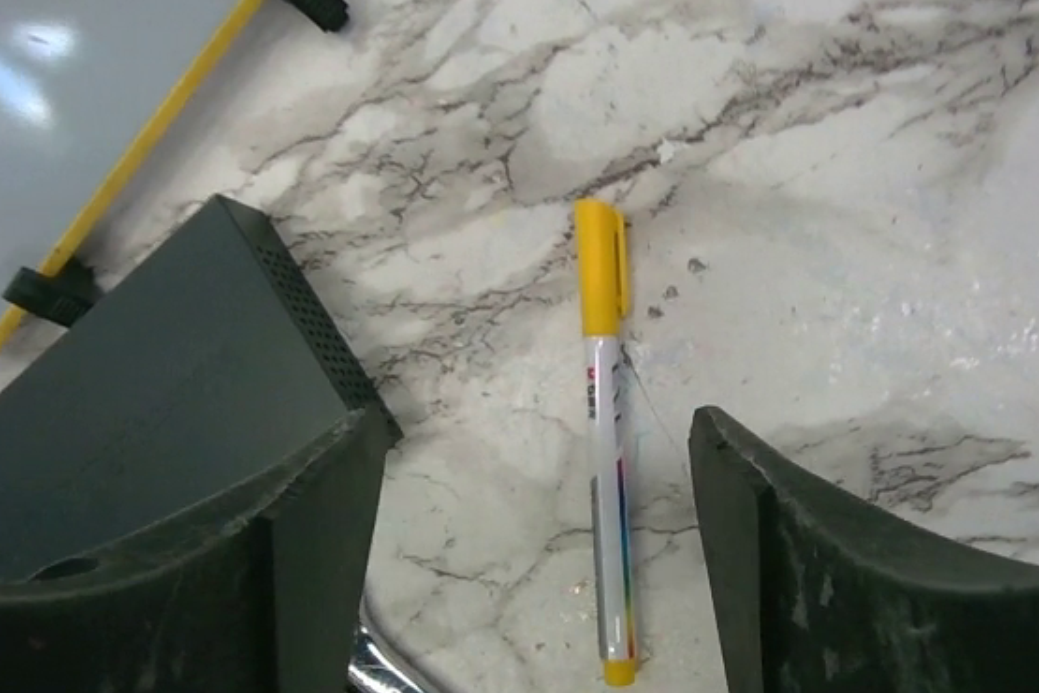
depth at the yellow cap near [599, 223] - 22.0 centimeters
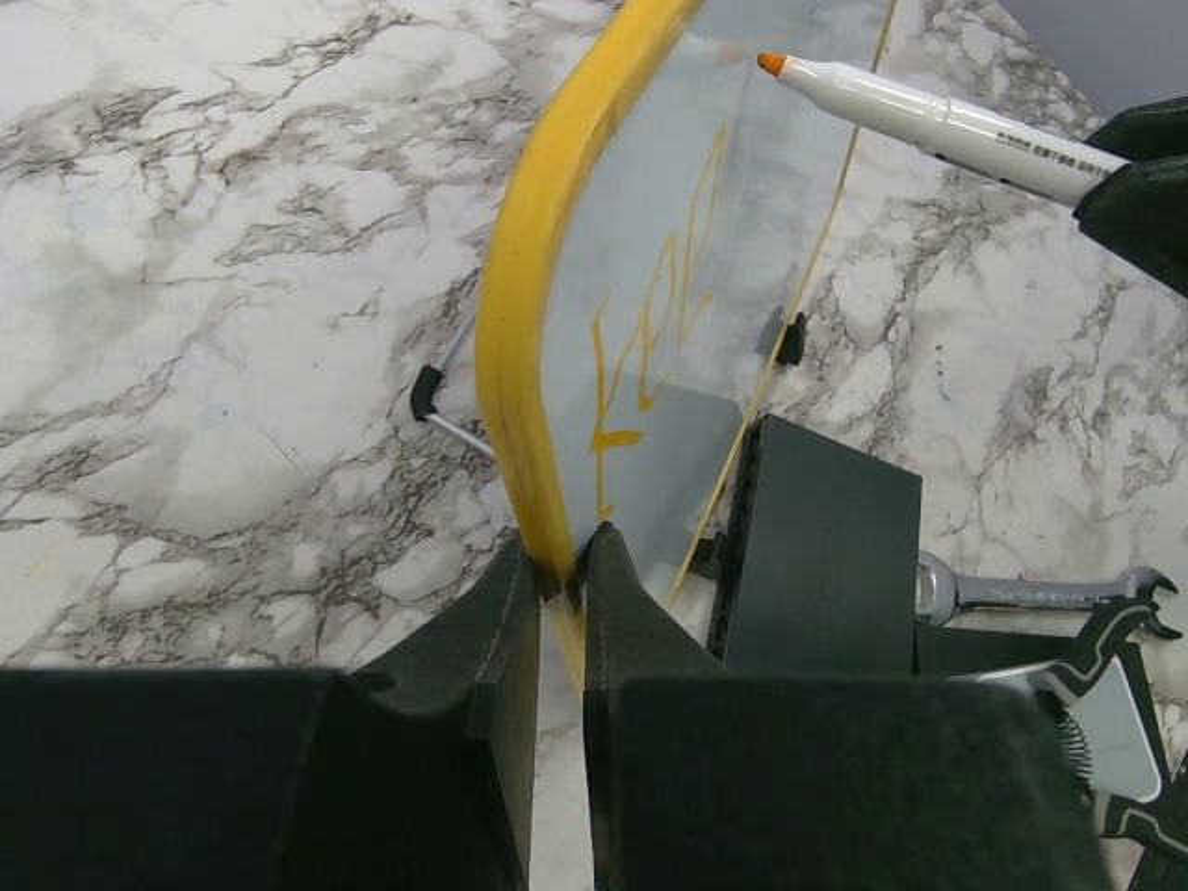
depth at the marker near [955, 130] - 12.6 centimeters
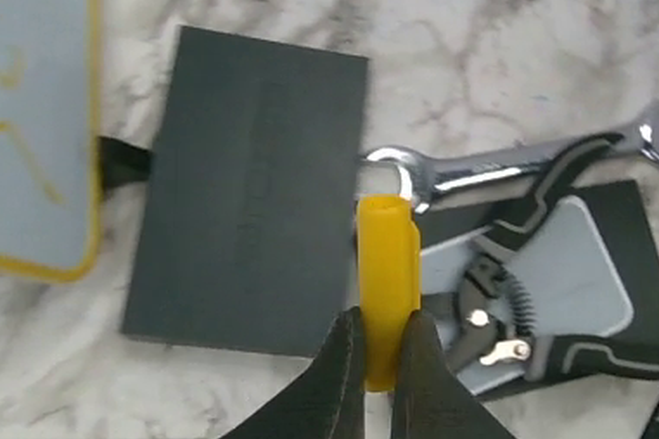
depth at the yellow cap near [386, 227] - 13.5 centimeters
